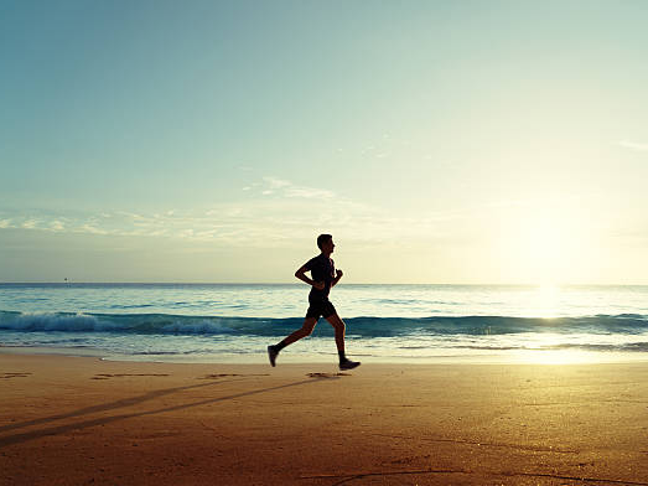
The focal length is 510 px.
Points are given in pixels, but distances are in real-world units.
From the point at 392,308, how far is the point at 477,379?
1198 inches

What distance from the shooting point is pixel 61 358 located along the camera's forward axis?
422 inches

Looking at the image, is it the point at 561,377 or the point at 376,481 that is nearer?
the point at 376,481

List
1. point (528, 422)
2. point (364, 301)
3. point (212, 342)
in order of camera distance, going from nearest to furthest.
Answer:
point (528, 422)
point (212, 342)
point (364, 301)

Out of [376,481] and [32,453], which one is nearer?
[376,481]

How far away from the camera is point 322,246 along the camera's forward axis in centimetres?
776

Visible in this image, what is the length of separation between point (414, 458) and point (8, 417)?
3563mm

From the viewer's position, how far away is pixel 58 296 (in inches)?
2233

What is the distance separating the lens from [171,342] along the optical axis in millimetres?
15037

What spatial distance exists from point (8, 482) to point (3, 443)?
0.91m

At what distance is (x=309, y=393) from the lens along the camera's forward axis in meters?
5.90

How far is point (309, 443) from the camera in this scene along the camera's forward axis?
3.64m

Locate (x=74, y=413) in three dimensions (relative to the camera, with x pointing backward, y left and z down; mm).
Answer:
(-4753, 2282, 1566)

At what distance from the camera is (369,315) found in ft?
99.0

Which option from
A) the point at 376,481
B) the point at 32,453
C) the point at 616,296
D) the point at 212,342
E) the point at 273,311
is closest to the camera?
the point at 376,481

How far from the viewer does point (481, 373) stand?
751cm

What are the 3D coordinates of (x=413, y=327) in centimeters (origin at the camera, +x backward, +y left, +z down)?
(-2212, -393, 374)

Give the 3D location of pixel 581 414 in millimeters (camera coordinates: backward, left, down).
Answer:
(-4459, -2313, 1542)

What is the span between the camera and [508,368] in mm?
8133

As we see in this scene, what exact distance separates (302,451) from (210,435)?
0.85m

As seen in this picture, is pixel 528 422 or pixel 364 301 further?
pixel 364 301

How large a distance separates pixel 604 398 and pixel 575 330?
1718 centimetres

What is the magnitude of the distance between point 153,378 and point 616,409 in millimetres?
5948
